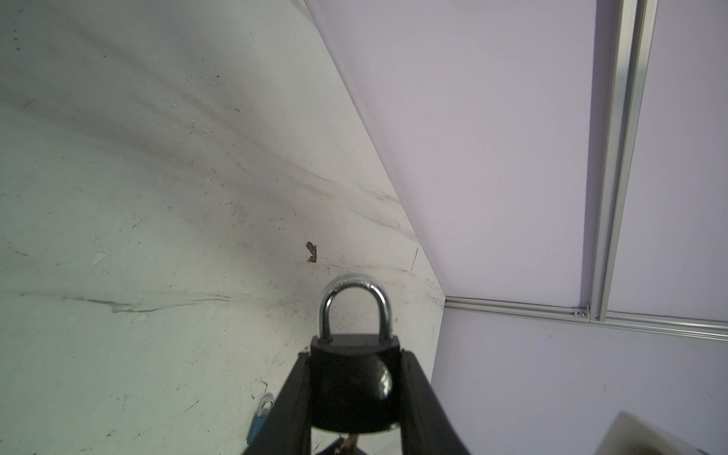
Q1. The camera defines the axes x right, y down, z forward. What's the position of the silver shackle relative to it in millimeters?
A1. (-1, 18, 88)

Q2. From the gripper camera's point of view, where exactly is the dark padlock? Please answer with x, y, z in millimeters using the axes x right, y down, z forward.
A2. (-1, 42, 84)

